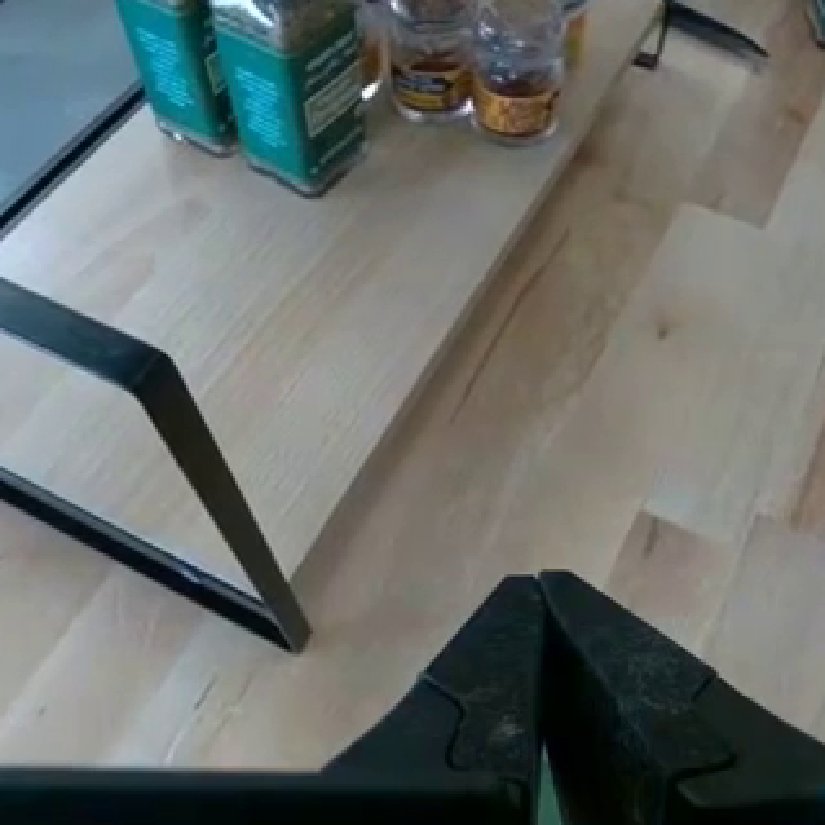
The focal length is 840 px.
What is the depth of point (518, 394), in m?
0.375
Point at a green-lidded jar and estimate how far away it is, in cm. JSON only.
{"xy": [275, 91], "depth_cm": 33.2}
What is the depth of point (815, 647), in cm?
31.7
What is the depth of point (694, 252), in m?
0.419
